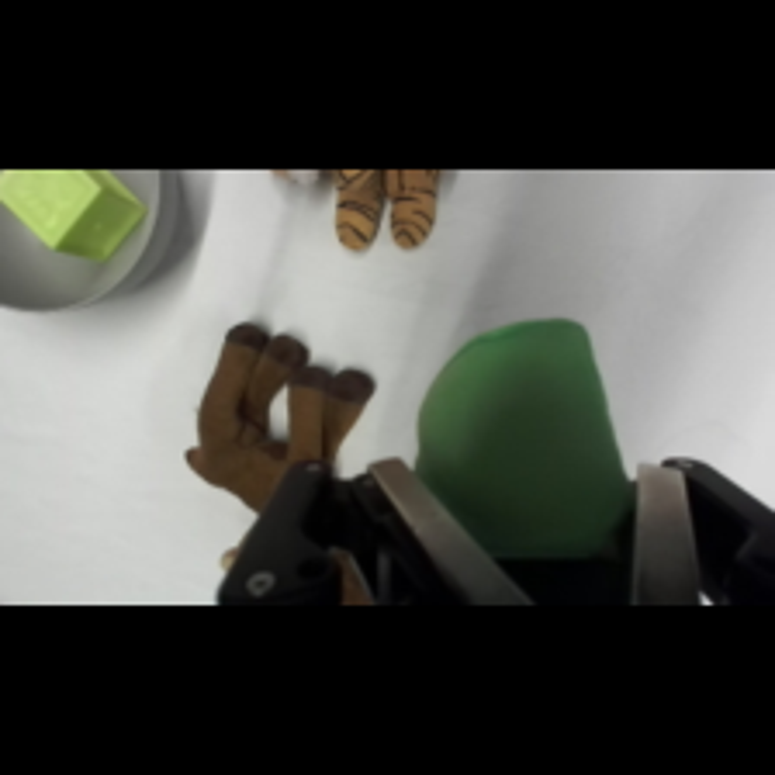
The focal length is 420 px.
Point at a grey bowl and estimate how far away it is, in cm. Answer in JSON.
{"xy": [32, 278], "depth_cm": 31.8}
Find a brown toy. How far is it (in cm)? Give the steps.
Location: (236, 454)
Edge pixels: (235, 493), (306, 350)
Span in the image = sqrt((306 - 235)^2 + (493 - 350)^2) = 160 px
Real span ≈ 11.6 cm
Distance = focal length * real span / span in the image = 420 * 11.6 / 160 = 30.4 cm
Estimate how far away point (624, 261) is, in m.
0.31
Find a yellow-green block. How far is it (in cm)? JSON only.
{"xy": [88, 212], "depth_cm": 27.9}
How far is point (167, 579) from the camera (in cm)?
36.7
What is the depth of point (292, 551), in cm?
8.5
